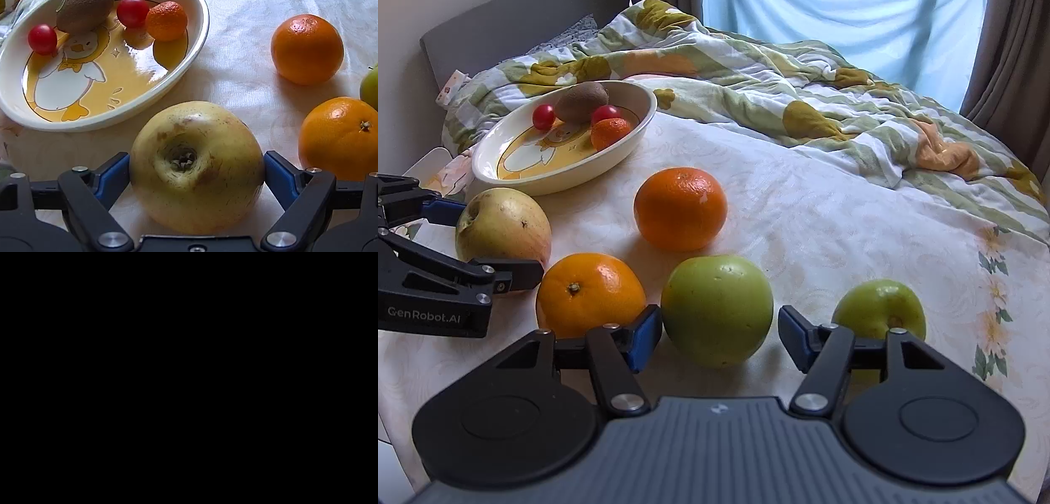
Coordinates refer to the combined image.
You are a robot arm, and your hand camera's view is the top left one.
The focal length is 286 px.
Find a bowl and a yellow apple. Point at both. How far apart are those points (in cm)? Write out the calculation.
Bowl: pixel (193, 54), depth ≈ 18.6 cm
Yellow apple: pixel (197, 166), depth ≈ 11.2 cm
Offset in the image plane ≈ 5.4 cm
Depth offset = 18.6 − 11.2 = 7.4 cm
Straight-line distance = √(offset in the image plane² + depth offset²) = √(5.4² + 7.4²) = 9.2 cm
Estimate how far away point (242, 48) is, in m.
0.23
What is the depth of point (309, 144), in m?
0.14
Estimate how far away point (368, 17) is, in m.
0.25
